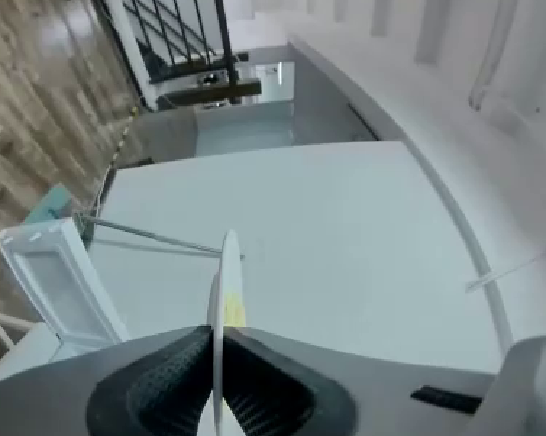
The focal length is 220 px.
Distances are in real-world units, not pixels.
Find the distance between pixel [404, 299] and pixel [343, 300]. Round it. Reply in plain English.
Approximately 27 cm.
Find the distance between the microwave at [36, 330] and pixel [36, 196]. Round it. Reply in plain English.
Approximately 75 cm.
Find the distance between pixel [238, 170] and pixel [325, 70]. Round it. Reply in plain English.
Approximately 221 cm.
Find the distance between pixel [142, 105] and pixel [244, 197]. Round it. Reply in plain English.
Approximately 186 cm.
Give me the depth of the microwave at [36, 330]. Round it. Reply in plain English.
The microwave at [36, 330] sits about 32 cm away.
pixel [343, 300] vs pixel [325, 70], which is further away
Reply in plain English.
pixel [325, 70]
Does pixel [238, 170] or pixel [142, 105] sit farther from the camera? Reply in plain English.
Pixel [142, 105] is further.
